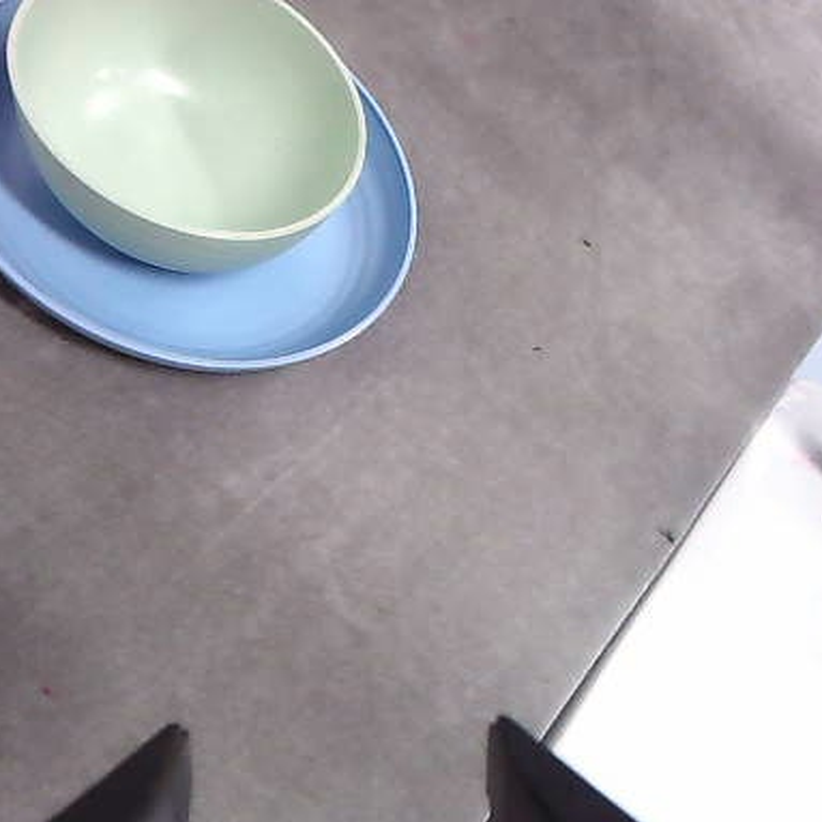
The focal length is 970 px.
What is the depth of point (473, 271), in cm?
47.1
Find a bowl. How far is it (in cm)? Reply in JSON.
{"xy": [194, 127], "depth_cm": 43.7}
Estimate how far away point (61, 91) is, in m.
0.409
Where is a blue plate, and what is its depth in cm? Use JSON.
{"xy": [286, 310], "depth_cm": 41.4}
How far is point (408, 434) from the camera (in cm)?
42.0
